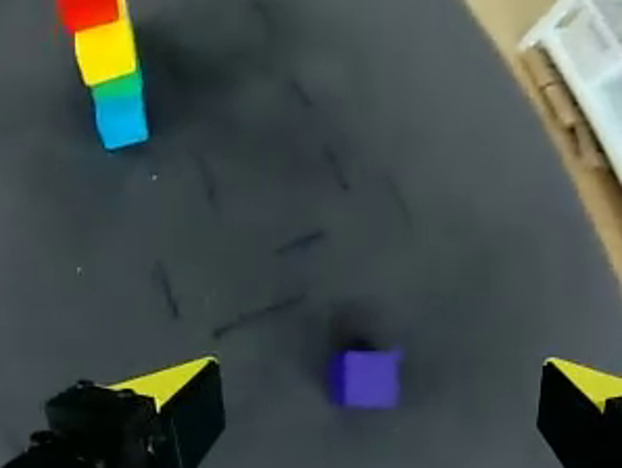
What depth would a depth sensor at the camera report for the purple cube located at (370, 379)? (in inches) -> 9.0
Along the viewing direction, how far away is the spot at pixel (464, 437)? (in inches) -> 10.1
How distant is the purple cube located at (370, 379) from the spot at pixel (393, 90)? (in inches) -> 8.6
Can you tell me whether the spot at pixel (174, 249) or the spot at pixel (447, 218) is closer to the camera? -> spot at pixel (174, 249)
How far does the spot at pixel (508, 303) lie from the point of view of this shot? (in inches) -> 11.6
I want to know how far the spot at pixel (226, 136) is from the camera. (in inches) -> 11.3
